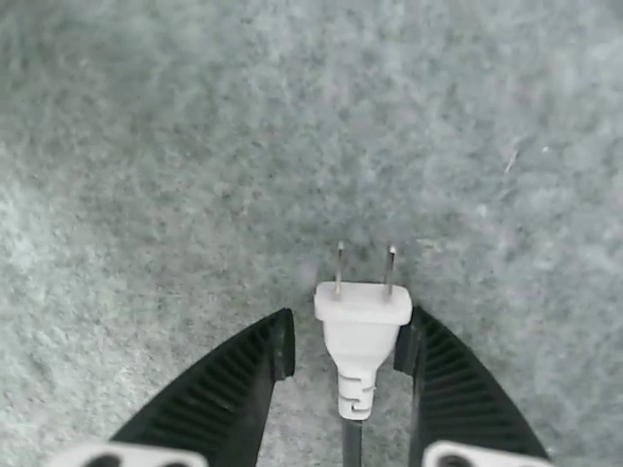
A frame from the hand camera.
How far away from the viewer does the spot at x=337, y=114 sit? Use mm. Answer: 111mm
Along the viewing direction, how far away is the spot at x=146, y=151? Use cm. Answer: 12.5cm
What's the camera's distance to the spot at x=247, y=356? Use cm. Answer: 10.4cm
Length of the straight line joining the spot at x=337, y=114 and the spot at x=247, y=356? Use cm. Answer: 6.4cm
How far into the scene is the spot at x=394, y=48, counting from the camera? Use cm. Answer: 10.4cm
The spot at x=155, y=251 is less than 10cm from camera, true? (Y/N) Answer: N
